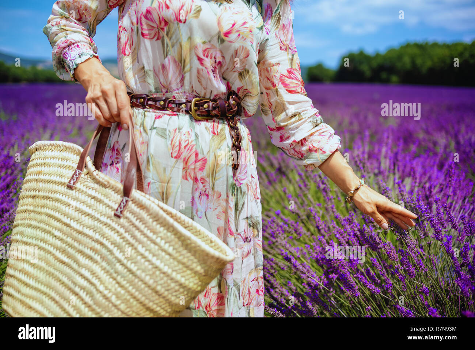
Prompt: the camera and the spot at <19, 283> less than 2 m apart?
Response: Yep

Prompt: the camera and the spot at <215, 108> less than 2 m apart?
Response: Yep

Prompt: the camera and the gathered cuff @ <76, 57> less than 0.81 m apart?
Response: Nope

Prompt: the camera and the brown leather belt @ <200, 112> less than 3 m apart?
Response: Yep

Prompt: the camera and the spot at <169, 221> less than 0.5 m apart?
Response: Nope

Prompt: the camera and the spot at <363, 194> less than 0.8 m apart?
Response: Nope

